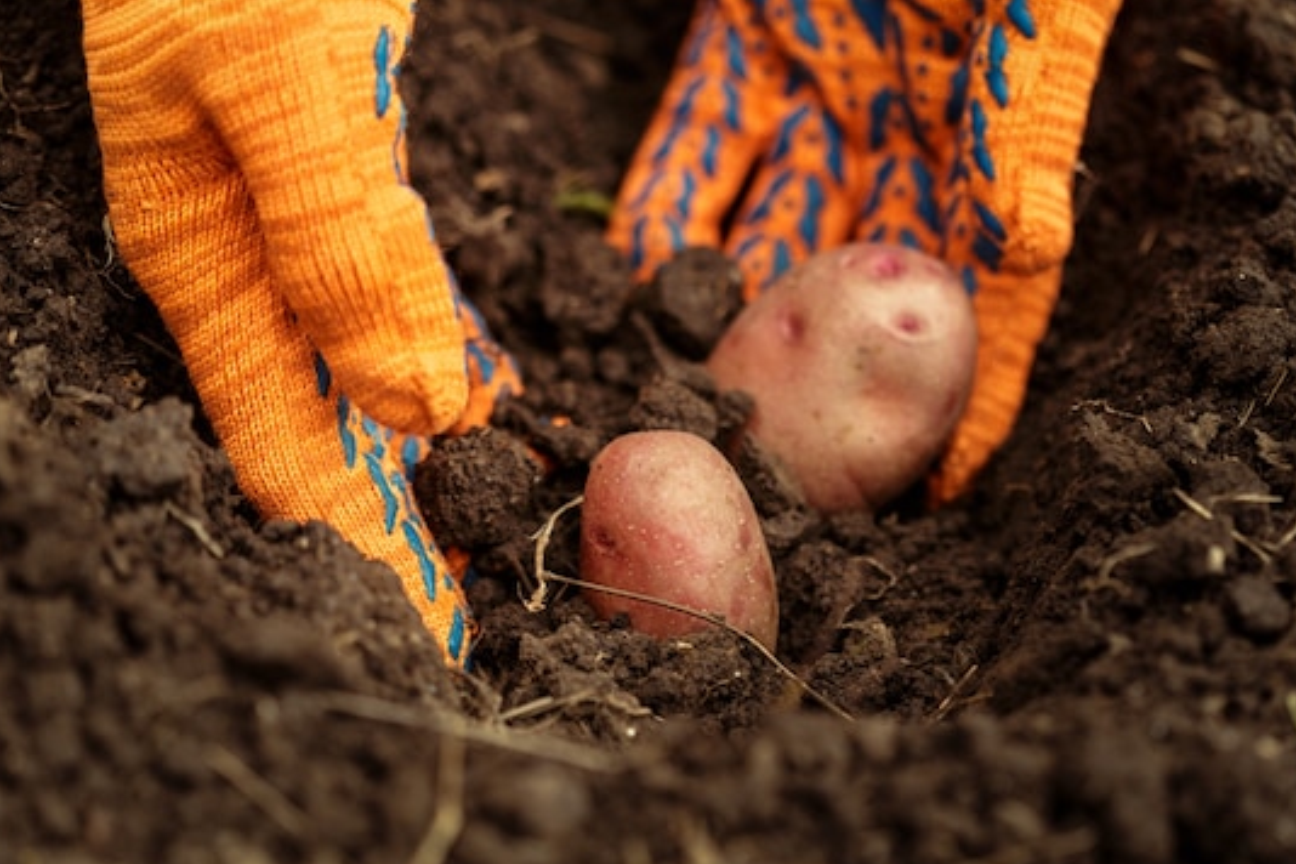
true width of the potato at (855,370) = 53 millimetres.
